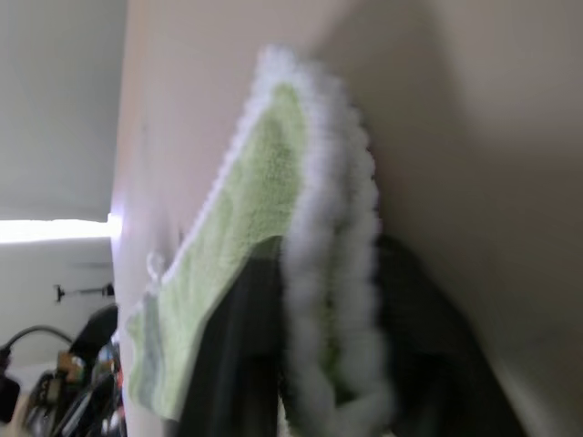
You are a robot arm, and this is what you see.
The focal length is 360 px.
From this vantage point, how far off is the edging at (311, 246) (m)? approx. 0.071 m
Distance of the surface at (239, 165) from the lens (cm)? approx. 12.8 cm
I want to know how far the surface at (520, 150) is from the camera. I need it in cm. approx. 6.6 cm
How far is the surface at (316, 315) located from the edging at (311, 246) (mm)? approx. 13 mm
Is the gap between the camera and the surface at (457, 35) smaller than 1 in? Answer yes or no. no
